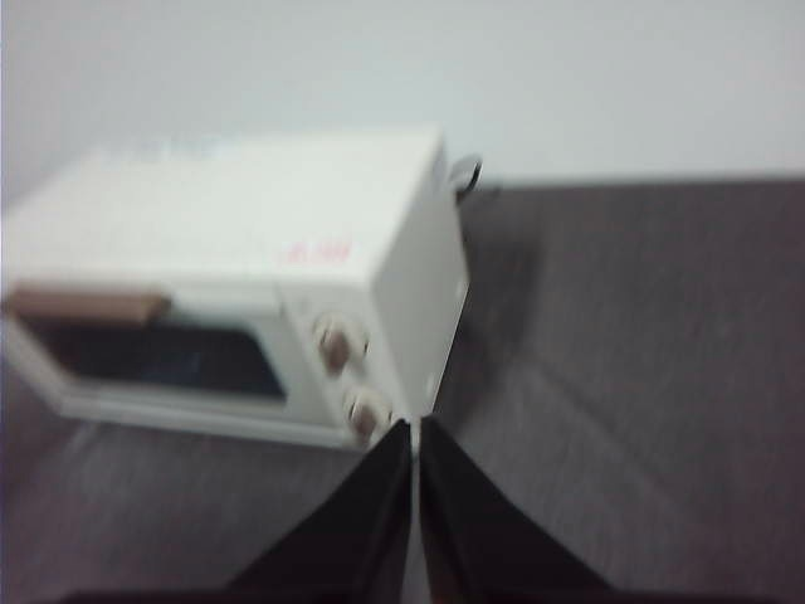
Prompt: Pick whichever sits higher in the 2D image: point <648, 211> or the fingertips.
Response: Point <648, 211> is higher in the 2D image.

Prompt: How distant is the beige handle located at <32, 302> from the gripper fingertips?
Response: 37.1 centimetres from the fingertips.

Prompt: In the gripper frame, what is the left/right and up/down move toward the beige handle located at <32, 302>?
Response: The gripper should go 25.8 centimetres left and 6.9 centimetres down.

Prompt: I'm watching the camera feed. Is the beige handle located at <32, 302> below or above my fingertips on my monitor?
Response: The beige handle located at <32, 302> appears above the fingertips in the 2D image.

